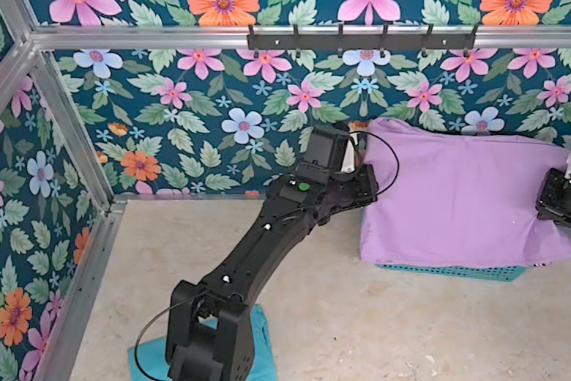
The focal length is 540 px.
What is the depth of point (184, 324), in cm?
62.2
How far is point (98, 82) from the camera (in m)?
1.042
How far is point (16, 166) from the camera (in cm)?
96.0
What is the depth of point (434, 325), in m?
1.021
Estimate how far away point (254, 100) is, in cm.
107.7
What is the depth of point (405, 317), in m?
1.040
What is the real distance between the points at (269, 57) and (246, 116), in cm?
14.3
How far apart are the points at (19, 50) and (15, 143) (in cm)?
15.9
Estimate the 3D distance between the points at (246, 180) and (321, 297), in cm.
35.4
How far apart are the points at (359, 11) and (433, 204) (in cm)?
36.2
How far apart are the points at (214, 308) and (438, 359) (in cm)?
49.0
